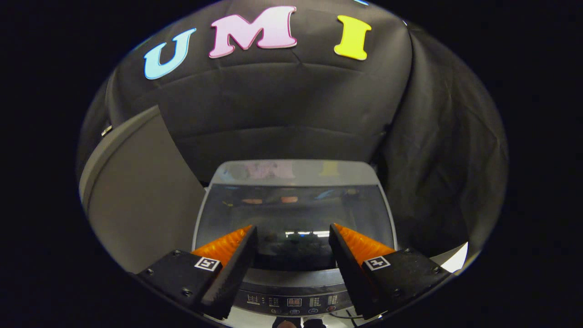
Question: distance the top-loading washing machine @ [296, 172] and the point at [182, 205]
A rough figure will do.
Answer: About 240 mm apart.

Question: Please compare the point at [235, 168] and the point at [313, 102] and say which is nearer to the camera.
Answer: It looks like the point at [235, 168] is nearer.

Question: Could you check if the top-loading washing machine @ [296, 172] is closer to the camera than 100 mm? Reply YES or NO.
Answer: NO

Question: Does the camera see the point at [322, 78] at a greater distance than the point at [259, 127]? Reply YES or NO.
Answer: NO

Question: Find the depth of the point at [243, 147]. A rough figure will do.
Answer: I'd say 690 mm.

Question: What's the z-distance of the point at [301, 114] from the camera? A rough figure will do.
Answer: Around 586 mm.

Question: Could you estimate how far the point at [182, 205] is from the camera? A rough figure will do.
Answer: About 218 mm from the camera.

Question: Next, the distance between the point at [259, 127] and the point at [243, 147]. A rough figure will do.
Answer: Just about 147 mm.

